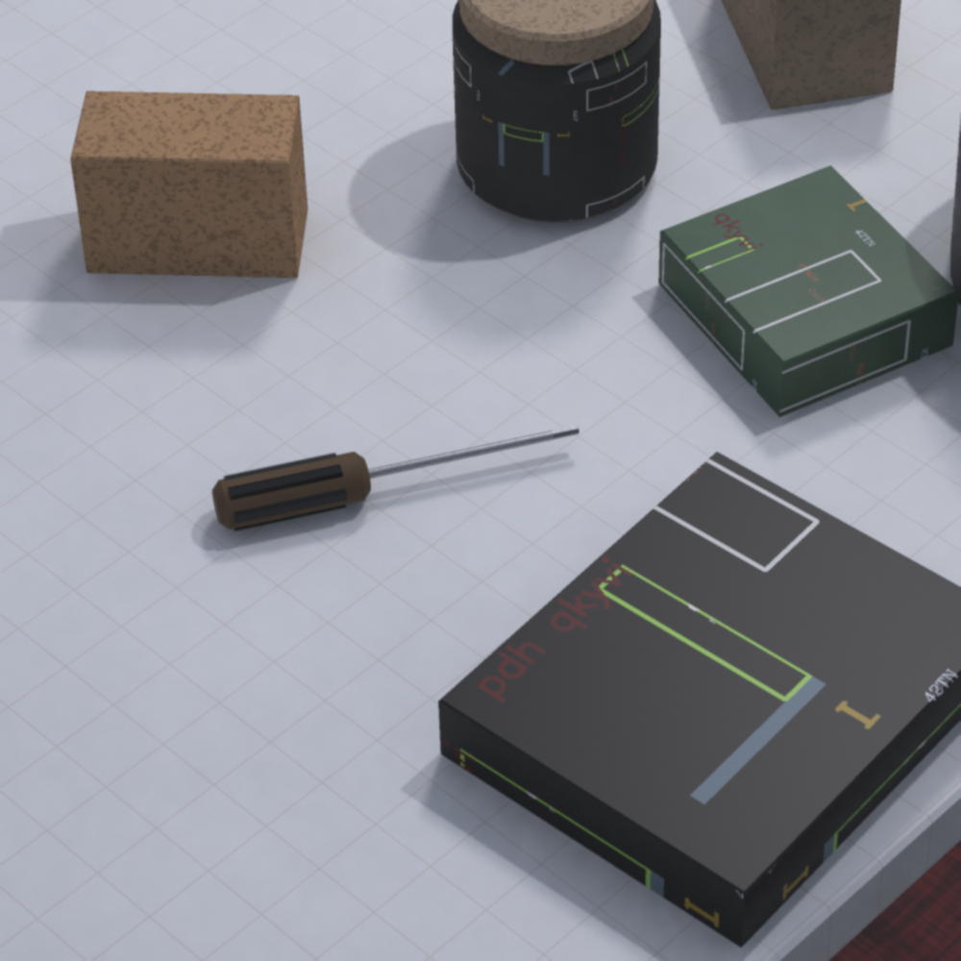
* **the screwdriver at [327, 482] z-depth:** 1.150m
* **distance camera to the box at [718, 695]:** 1.058m
* **the spot at [459, 689] camera depth:** 1.062m
* **the spot at [706, 529] distance to camera:** 1.112m
* **estimated 3D distance, the spot at [95, 53] to the screwdriver at [327, 482]:** 0.300m
* **depth at the spot at [574, 589]:** 1.093m
* **the spot at [46, 667] depth from viewpoint:** 1.112m
